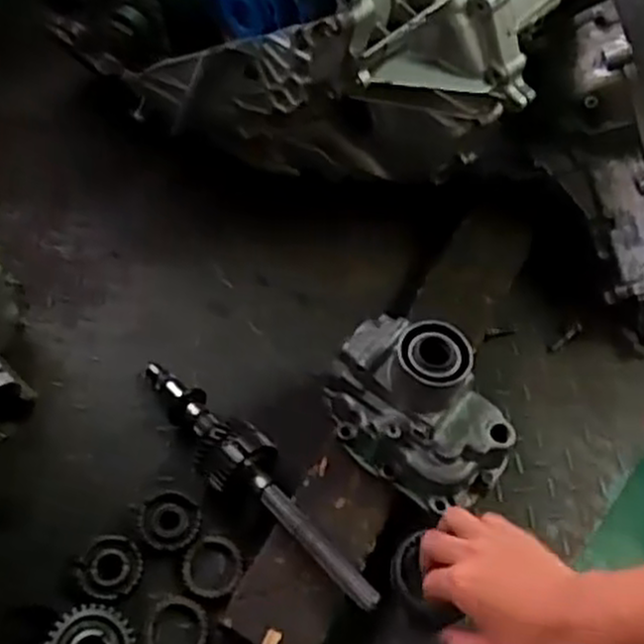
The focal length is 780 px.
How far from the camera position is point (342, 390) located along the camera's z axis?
73.4 centimetres

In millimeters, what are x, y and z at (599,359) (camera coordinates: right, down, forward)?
(314, 42, 900)

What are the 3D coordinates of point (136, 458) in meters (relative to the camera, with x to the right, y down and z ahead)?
(-0.185, 0.135, 0.772)

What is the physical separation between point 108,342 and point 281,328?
0.624ft

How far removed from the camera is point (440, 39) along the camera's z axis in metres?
0.755

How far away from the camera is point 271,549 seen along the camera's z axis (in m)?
0.698

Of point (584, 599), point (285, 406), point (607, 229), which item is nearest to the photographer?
point (584, 599)

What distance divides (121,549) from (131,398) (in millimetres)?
157

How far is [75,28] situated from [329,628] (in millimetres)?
785

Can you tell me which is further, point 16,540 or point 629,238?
point 629,238

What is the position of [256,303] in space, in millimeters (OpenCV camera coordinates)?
(-75, -21, 885)

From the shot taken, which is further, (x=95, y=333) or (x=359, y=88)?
(x=95, y=333)

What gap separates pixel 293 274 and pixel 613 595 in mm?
501

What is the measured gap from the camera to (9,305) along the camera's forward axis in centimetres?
72.9

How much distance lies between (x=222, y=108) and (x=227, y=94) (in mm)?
29

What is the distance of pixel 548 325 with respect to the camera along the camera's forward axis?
3.058 feet

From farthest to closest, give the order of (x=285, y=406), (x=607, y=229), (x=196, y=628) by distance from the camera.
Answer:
(x=607, y=229)
(x=285, y=406)
(x=196, y=628)

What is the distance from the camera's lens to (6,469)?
73.2 cm

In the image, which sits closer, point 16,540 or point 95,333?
point 16,540

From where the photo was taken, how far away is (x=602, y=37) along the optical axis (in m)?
0.809

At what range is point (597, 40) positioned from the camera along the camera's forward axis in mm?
810

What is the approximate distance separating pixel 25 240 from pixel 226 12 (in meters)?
0.346

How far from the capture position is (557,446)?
32.93 inches
